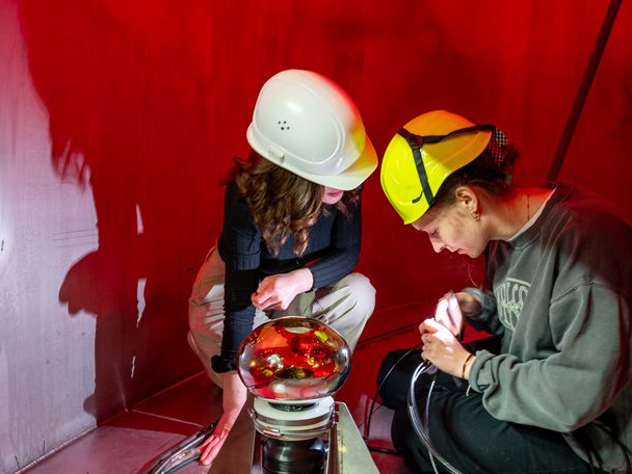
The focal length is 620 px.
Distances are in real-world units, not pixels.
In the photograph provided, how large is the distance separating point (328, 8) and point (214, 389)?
1927 millimetres

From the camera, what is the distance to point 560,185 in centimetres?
170

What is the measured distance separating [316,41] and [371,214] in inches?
42.6

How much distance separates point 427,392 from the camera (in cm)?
201

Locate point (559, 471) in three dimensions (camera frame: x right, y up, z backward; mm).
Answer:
(696, -669, -1758)

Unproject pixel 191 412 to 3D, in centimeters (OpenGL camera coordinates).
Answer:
(-46, -65, -231)

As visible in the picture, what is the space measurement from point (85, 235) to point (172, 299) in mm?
577

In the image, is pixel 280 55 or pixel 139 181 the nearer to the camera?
pixel 139 181

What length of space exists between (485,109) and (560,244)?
2779mm

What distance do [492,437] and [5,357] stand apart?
1.38 metres

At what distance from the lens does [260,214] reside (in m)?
1.92

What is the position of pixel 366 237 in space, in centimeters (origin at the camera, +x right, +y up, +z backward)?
(30, 0, -368)

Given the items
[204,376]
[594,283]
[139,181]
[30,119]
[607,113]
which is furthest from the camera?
[607,113]

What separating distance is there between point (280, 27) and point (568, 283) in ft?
6.18

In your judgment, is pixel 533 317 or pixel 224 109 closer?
pixel 533 317

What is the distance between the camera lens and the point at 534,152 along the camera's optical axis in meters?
4.33

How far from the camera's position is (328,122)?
176 centimetres

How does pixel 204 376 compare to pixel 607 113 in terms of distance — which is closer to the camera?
pixel 204 376

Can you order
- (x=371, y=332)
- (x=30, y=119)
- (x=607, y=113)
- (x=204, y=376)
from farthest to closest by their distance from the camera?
(x=607, y=113)
(x=371, y=332)
(x=204, y=376)
(x=30, y=119)

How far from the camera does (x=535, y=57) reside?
13.9 ft

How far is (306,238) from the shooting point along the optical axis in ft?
6.68

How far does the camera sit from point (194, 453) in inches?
76.7

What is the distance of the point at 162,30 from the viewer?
2.25 meters
